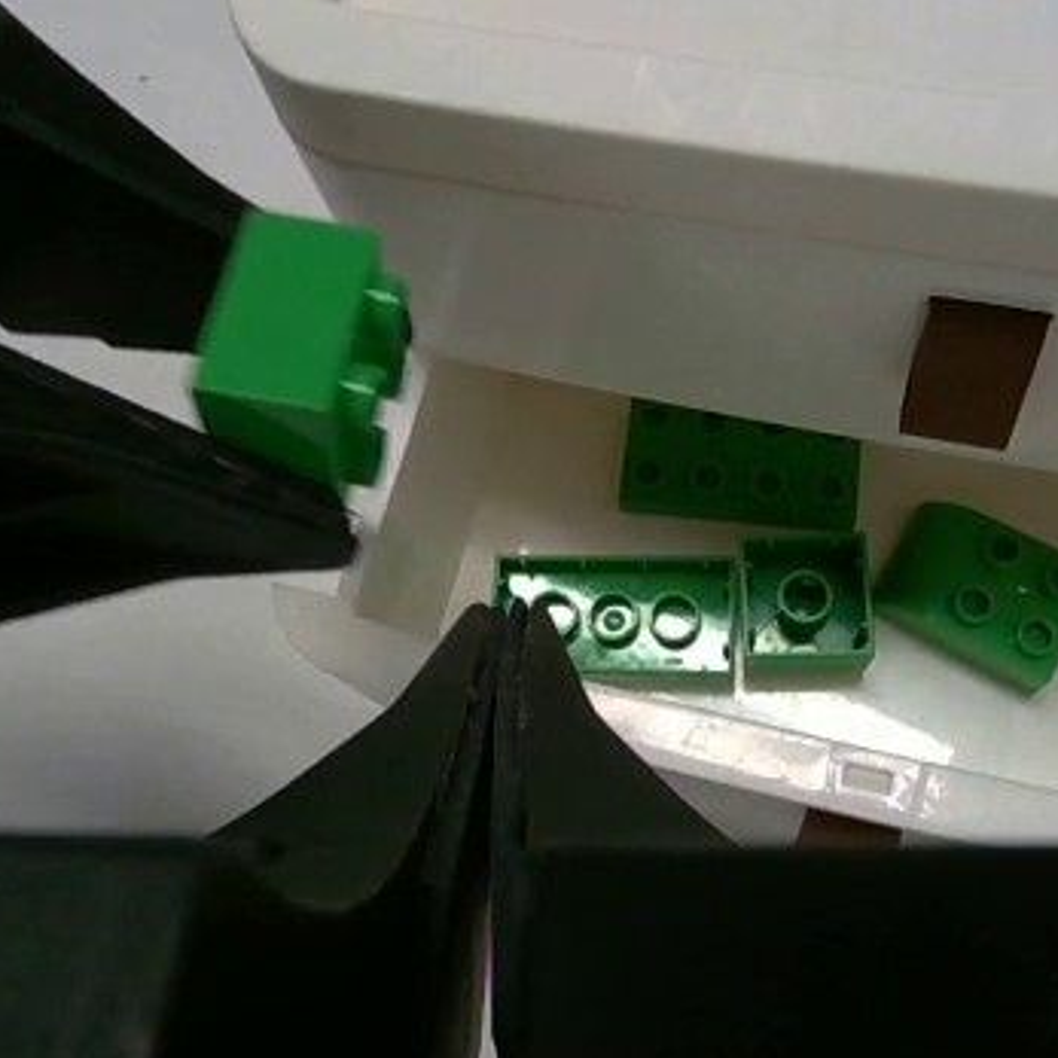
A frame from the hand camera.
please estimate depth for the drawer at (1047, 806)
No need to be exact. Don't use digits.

twenty-three centimetres

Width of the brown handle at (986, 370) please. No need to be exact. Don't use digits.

two centimetres

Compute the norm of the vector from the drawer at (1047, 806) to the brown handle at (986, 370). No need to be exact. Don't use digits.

nine centimetres

